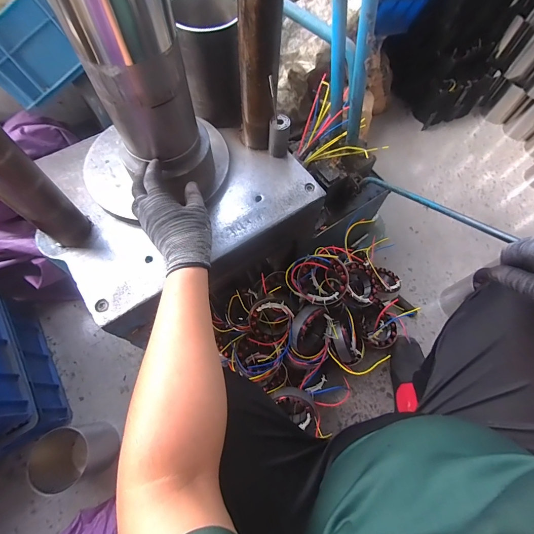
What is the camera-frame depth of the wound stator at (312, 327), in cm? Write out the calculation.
Edge pixels: (310, 304), (310, 357)
Actual span across the view ≈ 12.5 cm
Apparent span = 357 − 304 = 53 px
Focal length ≈ 300 px
Distance from the camera = focal length × actual span / apparent span = 300 × 12.5 / 53 = 70.8 cm
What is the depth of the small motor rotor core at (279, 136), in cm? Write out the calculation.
Edge pixels: (281, 113), (277, 158)
Actual span across the view ≈ 8.7 cm
Apparent span = √((281 − 277)² + (158 − 113)²) = 45 px
Distance from the camera = focal length × actual span / apparent span = 300 × 8.7 / 45 = 58.0 cm
